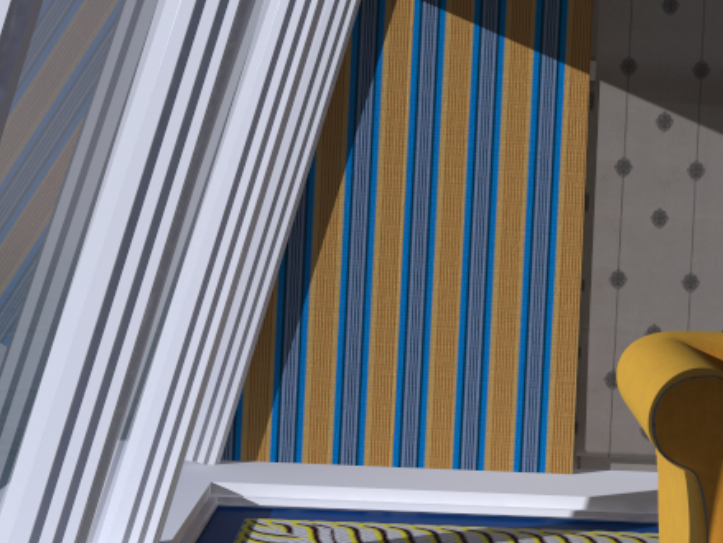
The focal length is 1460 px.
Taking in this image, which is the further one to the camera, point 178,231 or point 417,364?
point 417,364

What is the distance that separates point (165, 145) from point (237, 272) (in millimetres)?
1597

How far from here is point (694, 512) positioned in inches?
163

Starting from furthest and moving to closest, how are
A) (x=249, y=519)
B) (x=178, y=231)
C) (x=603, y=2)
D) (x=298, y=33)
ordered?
(x=603, y=2)
(x=249, y=519)
(x=298, y=33)
(x=178, y=231)

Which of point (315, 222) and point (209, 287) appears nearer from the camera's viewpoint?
point (209, 287)

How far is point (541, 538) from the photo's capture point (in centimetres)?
543

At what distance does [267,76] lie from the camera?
15.0 ft

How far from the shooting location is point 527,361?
6.15 metres

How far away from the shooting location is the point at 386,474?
6055 mm

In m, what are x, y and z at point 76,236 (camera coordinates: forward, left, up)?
(21.96, 4.18, 0.54)

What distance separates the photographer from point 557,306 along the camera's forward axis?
612cm

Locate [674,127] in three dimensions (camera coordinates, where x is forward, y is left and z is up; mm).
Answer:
(6070, -1321, 607)

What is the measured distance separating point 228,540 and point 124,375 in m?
2.30

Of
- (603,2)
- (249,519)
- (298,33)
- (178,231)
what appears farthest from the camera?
(603,2)

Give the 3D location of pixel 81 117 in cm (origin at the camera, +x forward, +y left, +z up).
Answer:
(2206, 415, 230)

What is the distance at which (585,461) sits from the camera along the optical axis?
628 cm

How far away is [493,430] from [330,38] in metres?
1.77

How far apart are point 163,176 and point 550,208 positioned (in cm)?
322

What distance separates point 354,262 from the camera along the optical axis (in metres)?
6.15

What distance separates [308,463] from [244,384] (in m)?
0.43

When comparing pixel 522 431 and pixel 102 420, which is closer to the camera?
pixel 102 420

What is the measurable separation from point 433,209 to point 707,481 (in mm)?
2328

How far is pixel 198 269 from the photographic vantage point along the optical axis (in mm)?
4628
